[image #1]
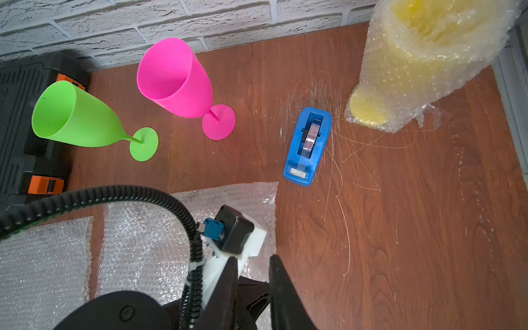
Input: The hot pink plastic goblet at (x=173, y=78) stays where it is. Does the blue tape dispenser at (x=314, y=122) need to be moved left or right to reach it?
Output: left
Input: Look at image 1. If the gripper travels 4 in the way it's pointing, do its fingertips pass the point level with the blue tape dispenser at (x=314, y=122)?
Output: no
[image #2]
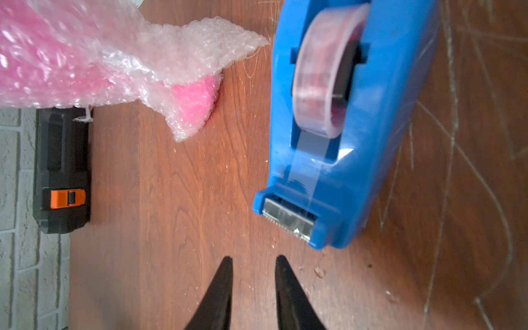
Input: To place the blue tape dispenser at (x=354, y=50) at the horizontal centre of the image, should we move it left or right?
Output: left
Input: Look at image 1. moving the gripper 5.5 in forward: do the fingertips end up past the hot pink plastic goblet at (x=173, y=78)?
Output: no
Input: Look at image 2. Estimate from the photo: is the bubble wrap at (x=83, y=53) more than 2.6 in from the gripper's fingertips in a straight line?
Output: yes
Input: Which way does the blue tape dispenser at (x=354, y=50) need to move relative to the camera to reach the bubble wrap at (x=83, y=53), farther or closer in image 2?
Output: farther
